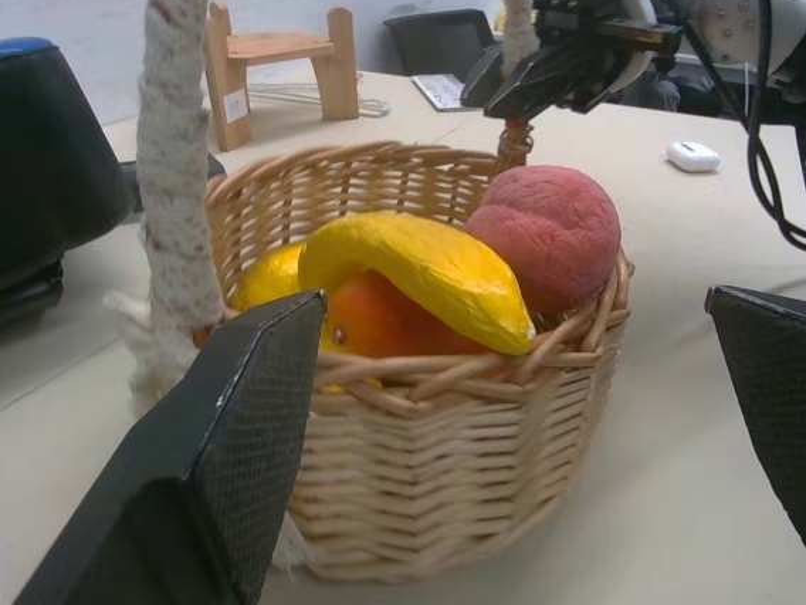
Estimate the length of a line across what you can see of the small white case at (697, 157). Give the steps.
Actual size ~ 4.8 cm
Opposite edges: (669, 157), (718, 157)
Size in pixels = 718 - 669 = 49 px
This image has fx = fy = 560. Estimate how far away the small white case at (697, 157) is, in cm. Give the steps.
Depth = focal length * actual size / size in pixels = 560 * 4.8 / 49 = 54.9 cm
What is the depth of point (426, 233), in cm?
19.5
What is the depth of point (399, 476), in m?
0.181
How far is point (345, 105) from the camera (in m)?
0.702
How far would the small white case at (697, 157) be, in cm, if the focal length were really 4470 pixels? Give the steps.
Depth = focal length * actual size / size in pixels = 4470 * 4.8 / 49 = 437.9 cm
